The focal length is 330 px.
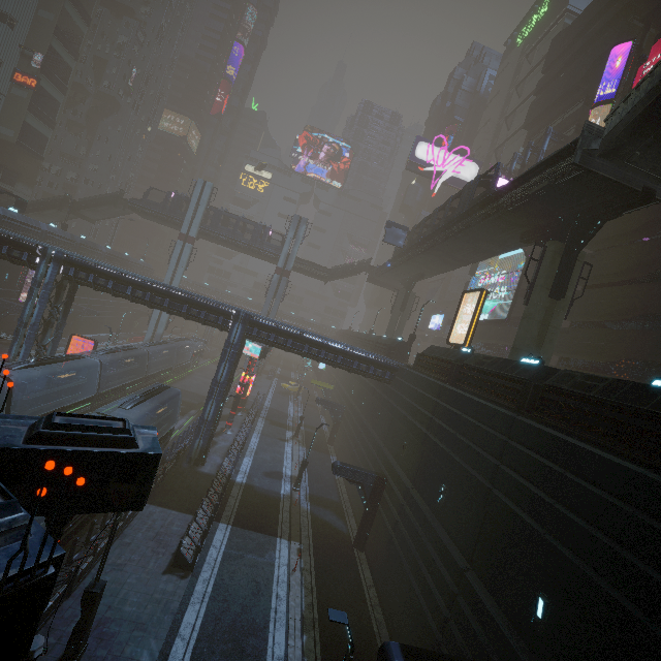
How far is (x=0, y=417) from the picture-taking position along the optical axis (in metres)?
5.86

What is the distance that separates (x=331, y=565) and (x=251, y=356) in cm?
1896

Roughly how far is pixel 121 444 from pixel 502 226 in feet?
79.9

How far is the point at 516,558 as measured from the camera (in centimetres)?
1045

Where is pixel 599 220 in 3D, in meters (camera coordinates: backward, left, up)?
(-16.39, -13.34, 5.46)

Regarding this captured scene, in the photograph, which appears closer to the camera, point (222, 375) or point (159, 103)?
point (222, 375)

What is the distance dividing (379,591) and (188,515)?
11475 millimetres

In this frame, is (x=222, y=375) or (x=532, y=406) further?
(x=222, y=375)

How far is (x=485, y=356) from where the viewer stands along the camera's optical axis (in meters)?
16.9

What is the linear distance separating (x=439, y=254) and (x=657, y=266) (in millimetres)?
15468

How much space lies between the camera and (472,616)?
1132cm

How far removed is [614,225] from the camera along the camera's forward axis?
23906 mm

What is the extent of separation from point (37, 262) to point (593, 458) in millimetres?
32207

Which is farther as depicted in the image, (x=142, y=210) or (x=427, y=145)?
(x=427, y=145)

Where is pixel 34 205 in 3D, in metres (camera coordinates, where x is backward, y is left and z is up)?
(-45.75, 40.96, 17.37)

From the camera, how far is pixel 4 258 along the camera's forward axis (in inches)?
922

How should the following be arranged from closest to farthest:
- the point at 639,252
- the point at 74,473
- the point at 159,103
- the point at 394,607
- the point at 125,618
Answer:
the point at 74,473
the point at 125,618
the point at 394,607
the point at 639,252
the point at 159,103

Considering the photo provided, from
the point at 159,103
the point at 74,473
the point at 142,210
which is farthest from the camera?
the point at 159,103

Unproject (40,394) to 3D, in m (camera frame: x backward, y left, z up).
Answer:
(-20.08, 17.60, -3.86)

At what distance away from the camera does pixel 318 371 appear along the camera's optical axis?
68.6 metres

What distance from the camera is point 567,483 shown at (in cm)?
941

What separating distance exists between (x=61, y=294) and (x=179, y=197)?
26892 millimetres

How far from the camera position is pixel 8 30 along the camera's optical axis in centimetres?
4566
